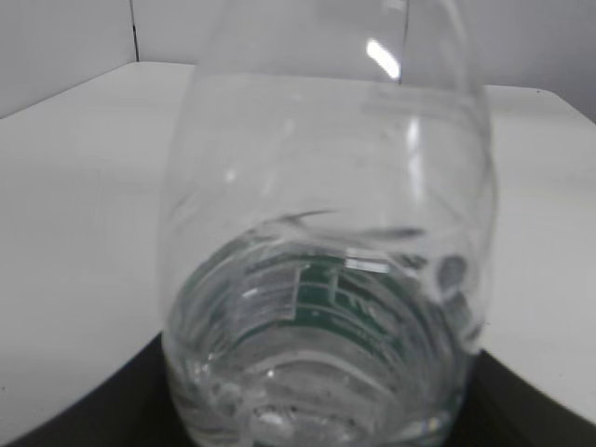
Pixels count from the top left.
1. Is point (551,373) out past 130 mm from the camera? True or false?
true
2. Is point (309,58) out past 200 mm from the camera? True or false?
true
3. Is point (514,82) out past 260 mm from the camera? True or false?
true
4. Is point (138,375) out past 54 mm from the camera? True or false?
true
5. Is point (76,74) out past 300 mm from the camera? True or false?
true
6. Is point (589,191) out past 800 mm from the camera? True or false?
false
